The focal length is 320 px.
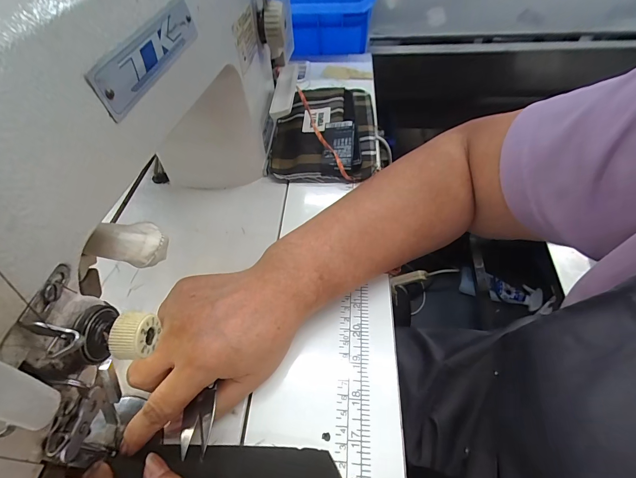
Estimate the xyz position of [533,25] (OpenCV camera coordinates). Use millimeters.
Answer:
(469, -464, 707)

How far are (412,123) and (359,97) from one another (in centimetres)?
78.2

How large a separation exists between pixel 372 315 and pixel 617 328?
0.153m

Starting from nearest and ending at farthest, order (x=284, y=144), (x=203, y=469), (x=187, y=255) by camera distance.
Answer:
(x=203, y=469) → (x=187, y=255) → (x=284, y=144)

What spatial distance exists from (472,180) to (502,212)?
3.7 centimetres

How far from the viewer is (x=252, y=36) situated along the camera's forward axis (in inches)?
12.42

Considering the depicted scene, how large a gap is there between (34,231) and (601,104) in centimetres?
30.8

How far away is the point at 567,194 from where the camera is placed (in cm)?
22.4

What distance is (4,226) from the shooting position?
0.341ft

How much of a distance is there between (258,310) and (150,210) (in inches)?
7.99

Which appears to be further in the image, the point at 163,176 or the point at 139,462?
the point at 163,176

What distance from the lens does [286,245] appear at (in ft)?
0.834

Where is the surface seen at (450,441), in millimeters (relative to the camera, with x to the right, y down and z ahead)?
(136, 208, 335)

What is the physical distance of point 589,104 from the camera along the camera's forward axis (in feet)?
0.707

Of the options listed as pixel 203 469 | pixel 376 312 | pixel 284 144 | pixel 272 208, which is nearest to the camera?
pixel 203 469

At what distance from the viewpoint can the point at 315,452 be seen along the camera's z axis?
211mm

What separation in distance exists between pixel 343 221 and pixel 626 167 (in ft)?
0.595

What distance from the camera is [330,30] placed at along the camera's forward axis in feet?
1.912

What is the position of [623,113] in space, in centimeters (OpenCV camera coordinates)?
(18.3, -7.5, 19.4)

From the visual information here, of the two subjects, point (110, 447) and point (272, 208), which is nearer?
point (110, 447)

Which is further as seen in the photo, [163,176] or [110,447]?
[163,176]

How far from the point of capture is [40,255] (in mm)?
117

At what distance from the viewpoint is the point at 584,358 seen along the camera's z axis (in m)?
0.195
